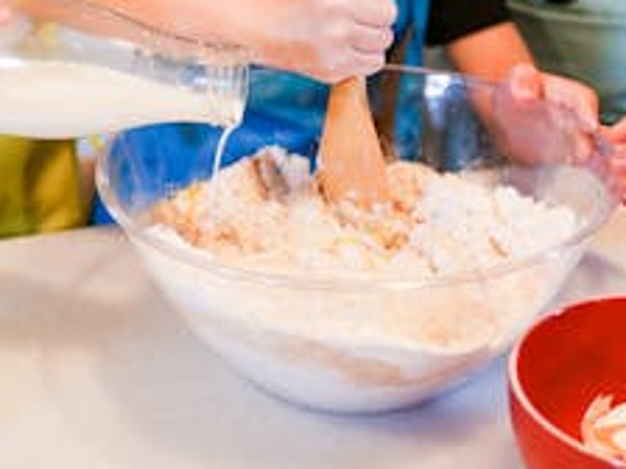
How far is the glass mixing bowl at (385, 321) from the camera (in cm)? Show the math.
Edge pixels: (100, 200), (610, 200)
Real span ≈ 32.0 cm
Apparent span = 610 - 100 = 510 px
Focal length ≈ 1250 px
Depth = focal length × real span / apparent span = 1250 × 32.0 / 510 = 78.4 cm
